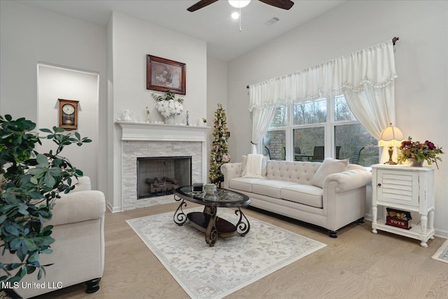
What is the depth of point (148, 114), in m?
4.361
